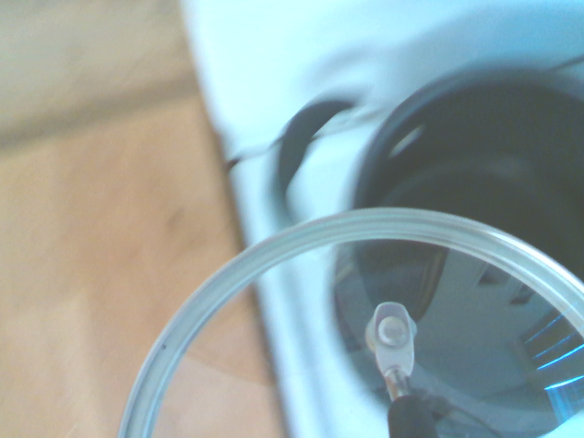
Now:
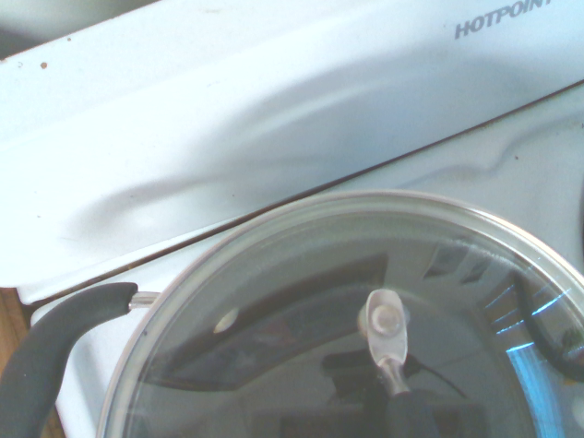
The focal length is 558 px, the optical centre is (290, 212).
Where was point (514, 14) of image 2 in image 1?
out of view
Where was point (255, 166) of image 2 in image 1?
[426, 52]
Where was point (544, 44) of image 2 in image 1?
out of view
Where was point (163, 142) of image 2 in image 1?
[387, 9]
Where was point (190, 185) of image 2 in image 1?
[381, 59]
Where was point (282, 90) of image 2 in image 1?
out of view
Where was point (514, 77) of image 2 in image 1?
out of view
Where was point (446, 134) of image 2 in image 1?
[557, 60]
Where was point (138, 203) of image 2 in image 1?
[345, 67]
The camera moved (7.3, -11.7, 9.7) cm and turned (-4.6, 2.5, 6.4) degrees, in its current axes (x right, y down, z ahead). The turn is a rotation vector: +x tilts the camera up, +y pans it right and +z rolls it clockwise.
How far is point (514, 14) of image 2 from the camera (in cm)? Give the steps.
Match in image 1: out of view, so can't triangulate
Depth by eye ≈ 21.6 cm
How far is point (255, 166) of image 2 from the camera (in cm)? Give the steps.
Match in image 1: (426, 52)
Lens distortion: small
Corrected for the turn = (426, 52) rotated by (4.6, -2.5, -6.4) degrees = (382, -9)
Shift in y = -9 - 166 = -175 px
Pixels from centre = -9 - 212 = -221 px
Depth = (focal length × move down - pixels from centre × move ahead) / shift = (558 × (-11.7) - (-221) × 9.7) / (-175) = (-6528.6 - (-2143.7)) / (-175) = -4384.9 / (-175) = 25.1 cm
